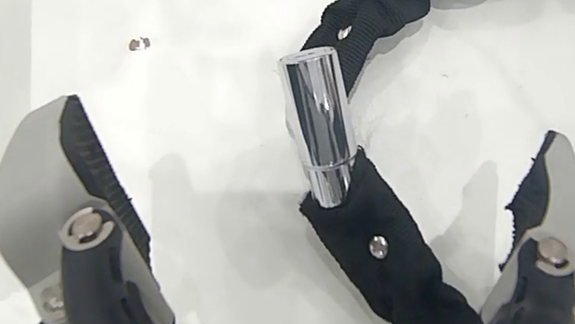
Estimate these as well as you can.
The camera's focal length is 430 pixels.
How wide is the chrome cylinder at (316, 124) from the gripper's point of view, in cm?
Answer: around 1.9 centimetres
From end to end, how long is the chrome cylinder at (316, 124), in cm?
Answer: around 5.0 centimetres
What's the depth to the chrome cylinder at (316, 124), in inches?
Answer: around 5.0 inches
